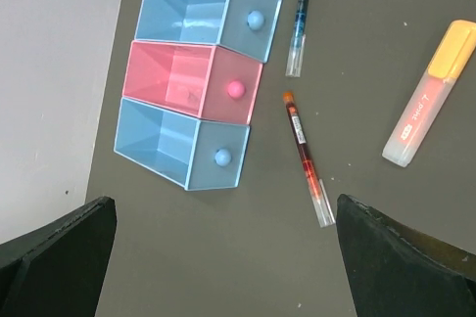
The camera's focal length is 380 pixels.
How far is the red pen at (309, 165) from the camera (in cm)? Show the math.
Real size ≈ 14.1 cm
Opposite edges: (286, 93), (328, 225)
Size in the image = sqrt((328 - 286)^2 + (225 - 93)^2) = 139 px
Distance from the camera = focal length * real size / size in the image = 380 * 14.1 / 139 = 38.5 cm
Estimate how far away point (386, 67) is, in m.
0.33
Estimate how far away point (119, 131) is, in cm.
50.8
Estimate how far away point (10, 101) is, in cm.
58.8
